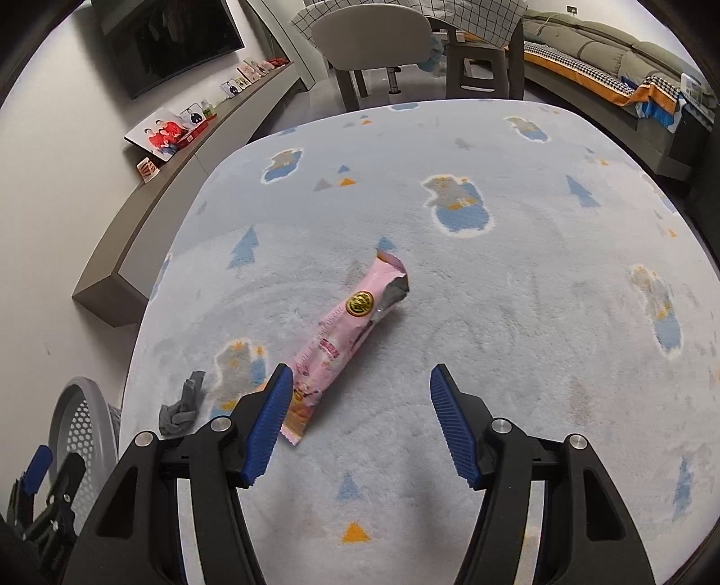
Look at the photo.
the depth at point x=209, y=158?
32.2 in.
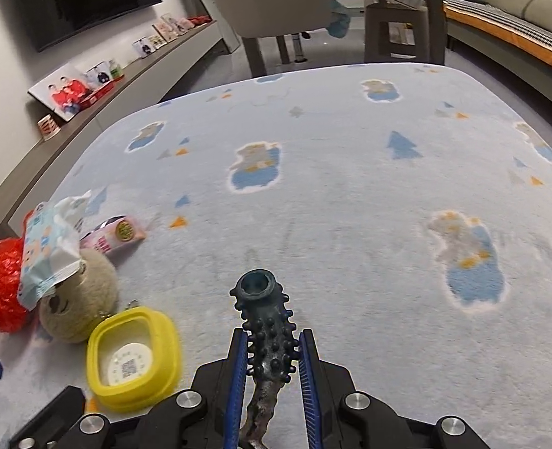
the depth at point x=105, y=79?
49.4 in.
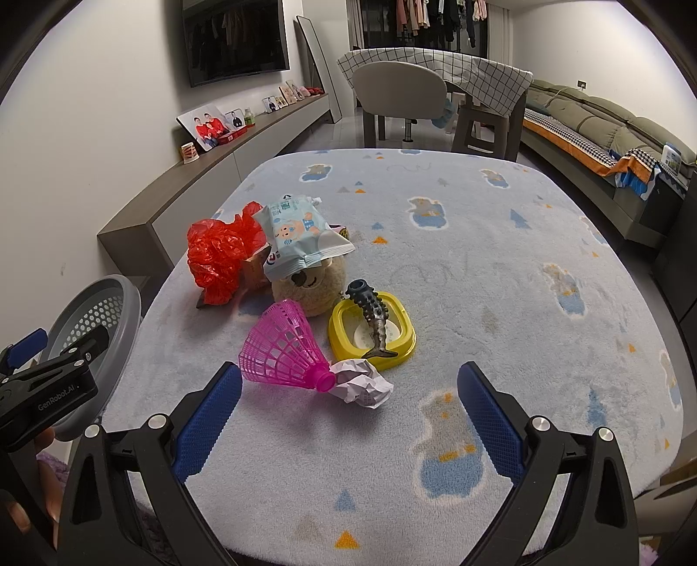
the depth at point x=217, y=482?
5.7 in.
